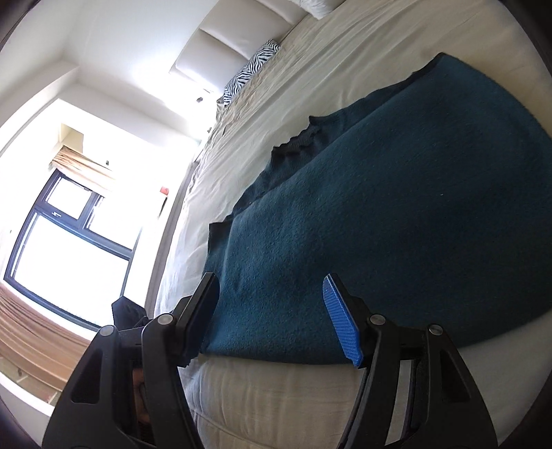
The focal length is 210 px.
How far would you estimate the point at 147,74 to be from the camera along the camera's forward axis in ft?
5.041

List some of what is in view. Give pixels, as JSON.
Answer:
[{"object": "window", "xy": [69, 249]}]

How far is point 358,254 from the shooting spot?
0.143 metres

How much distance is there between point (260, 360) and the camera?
0.177 m

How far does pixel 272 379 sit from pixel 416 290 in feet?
0.476

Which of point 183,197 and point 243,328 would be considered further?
point 183,197

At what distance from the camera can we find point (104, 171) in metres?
2.150

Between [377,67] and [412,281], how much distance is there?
27.1 centimetres

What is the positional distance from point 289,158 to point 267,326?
0.693ft

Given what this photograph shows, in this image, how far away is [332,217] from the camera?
0.173 m

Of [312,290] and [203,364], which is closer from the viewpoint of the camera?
[312,290]

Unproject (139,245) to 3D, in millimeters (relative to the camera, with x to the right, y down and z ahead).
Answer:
(-1618, 298, 2283)

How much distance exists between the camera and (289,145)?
0.299 m

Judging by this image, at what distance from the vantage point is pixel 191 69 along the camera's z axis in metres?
1.431

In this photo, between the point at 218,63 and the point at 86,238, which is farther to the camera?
the point at 86,238

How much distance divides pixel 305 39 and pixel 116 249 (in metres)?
2.848

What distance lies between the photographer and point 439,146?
10.9 centimetres

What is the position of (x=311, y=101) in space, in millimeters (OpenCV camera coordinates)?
(69, -199, 312)
